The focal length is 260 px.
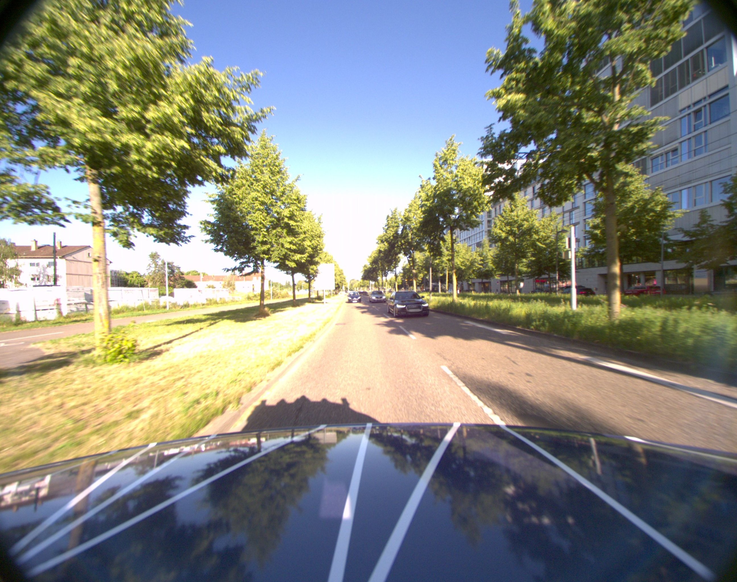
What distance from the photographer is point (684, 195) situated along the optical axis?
31.3 metres

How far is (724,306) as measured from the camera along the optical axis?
11267 millimetres

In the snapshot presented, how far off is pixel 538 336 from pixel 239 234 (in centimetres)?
1465

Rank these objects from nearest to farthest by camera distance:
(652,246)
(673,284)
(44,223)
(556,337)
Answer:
(44,223) < (556,337) < (652,246) < (673,284)

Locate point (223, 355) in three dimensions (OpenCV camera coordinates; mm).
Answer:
(-4023, 1687, 7094)

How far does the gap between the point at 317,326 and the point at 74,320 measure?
1567 centimetres

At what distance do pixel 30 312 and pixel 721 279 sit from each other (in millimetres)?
62862

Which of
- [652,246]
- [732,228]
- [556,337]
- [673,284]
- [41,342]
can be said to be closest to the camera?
[556,337]

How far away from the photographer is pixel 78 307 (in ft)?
53.7

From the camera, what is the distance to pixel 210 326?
1281 centimetres

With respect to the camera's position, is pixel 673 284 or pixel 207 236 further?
pixel 673 284

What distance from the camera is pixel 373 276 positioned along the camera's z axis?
65.2 metres

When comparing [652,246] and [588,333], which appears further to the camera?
[652,246]

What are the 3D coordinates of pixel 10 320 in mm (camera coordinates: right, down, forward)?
(-17211, 1284, 12387)

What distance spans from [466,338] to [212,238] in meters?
14.9

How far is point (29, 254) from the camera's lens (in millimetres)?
50235

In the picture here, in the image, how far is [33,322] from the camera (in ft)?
43.8

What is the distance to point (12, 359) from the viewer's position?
276 inches

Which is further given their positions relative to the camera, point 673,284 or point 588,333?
point 673,284

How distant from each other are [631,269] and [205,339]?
54942mm

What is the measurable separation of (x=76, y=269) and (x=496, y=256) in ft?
272

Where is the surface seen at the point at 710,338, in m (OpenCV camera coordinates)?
(5.86, 0.76, 4.45)

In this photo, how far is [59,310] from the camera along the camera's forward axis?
49.8ft
